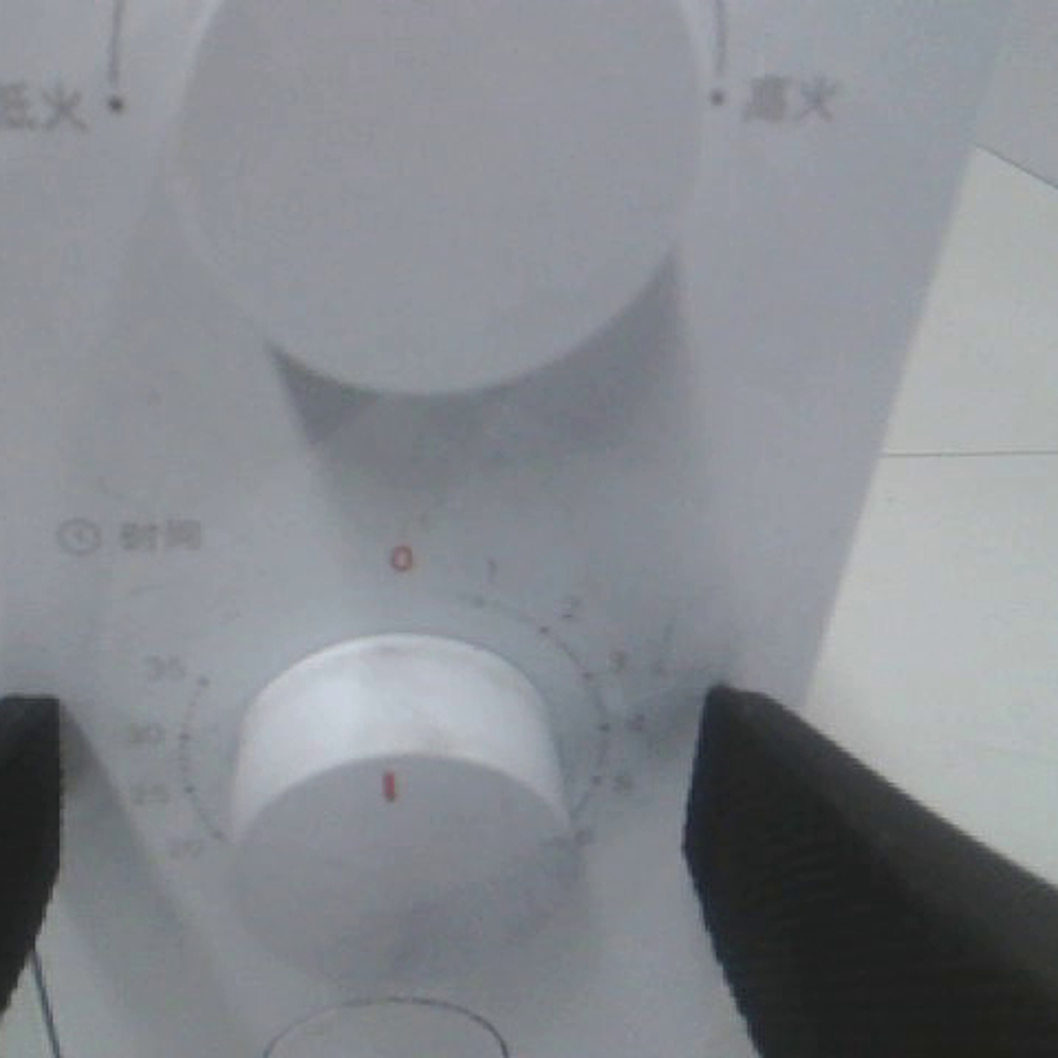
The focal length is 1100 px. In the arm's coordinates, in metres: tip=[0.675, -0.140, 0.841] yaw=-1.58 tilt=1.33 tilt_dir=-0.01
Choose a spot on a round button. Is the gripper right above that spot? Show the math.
Round button: pixel (389, 1026)
Spot straight below the gripper: (378, 772)
Offset right in the image ≈ 0.004 m
Offset up in the image ≈ 0.003 m
Image right, in the arm's axes = (cos(yaw), sin(yaw)) = (cos(-1.58), sin(-1.58)) = (-0.009, -1.000)
Image up, in the arm's axes = (-sin(yaw), cos(yaw)) = (1.000, -0.009)
Move = offset right × image right + offset up × image up = 0.004 × (-0.009, -1.000) + 0.003 × (1.000, -0.009) = (0.003, -0.004) m
Goal = tip + move = (0.675, -0.140) + (0.003, -0.004) = (0.678, -0.144) m
Distance to move = √(0.003² + (-0.004)²) = 0.005 m
Lined up (within 0.02 m)? 0.005 < 0.02, so yes
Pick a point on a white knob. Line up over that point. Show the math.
White knob: pixel (400, 816)
Spot straight below the gripper: (378, 772)
Offset right in the image ≈ 0.002 m
Offset up in the image ≈ -0.010 m
Image right, in the arm's axes = (cos(yaw), sin(yaw)) = (cos(-1.58), sin(-1.58)) = (-0.009, -1.000)
Image up, in the arm's axes = (-sin(yaw), cos(yaw)) = (1.000, -0.009)
Move = offset right × image right + offset up × image up = 0.002 × (-0.009, -1.000) + (-0.010) × (1.000, -0.009) = (-0.010, -0.002) m
Goal = tip + move = (0.675, -0.140) + (-0.010, -0.002) = (0.665, -0.142) m
Distance to move = √((-0.010)² + (-0.002)²) = 0.010 m
Lined up before the move (within 0.02 m)? 0.010 < 0.02, so yes
